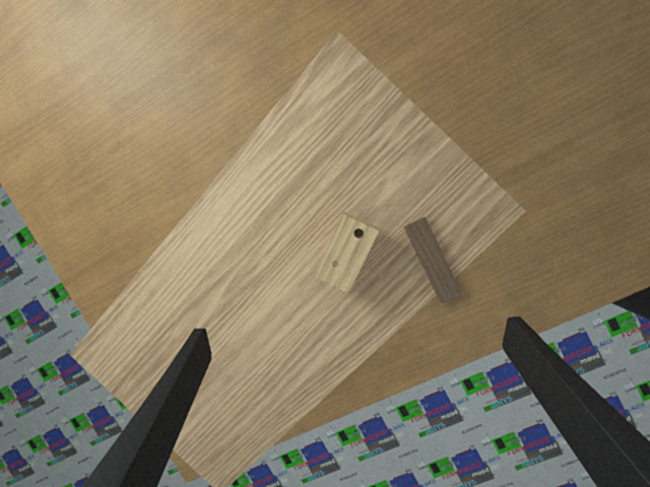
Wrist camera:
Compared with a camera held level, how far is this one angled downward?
Approx. 79 degrees.

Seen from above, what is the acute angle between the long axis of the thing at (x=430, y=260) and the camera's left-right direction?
Approx. 63 degrees.

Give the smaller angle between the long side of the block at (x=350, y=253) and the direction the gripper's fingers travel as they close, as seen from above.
Approx. 63 degrees.

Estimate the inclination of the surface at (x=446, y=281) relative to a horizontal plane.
Approx. 0 degrees.

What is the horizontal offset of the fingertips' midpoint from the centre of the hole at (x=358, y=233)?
Approx. 1 centimeter.

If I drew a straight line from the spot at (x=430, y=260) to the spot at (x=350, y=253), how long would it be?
Approx. 9 centimeters.

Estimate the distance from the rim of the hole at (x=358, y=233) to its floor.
Approx. 2 centimeters.

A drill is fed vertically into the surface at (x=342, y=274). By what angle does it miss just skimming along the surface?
Approx. 90 degrees.

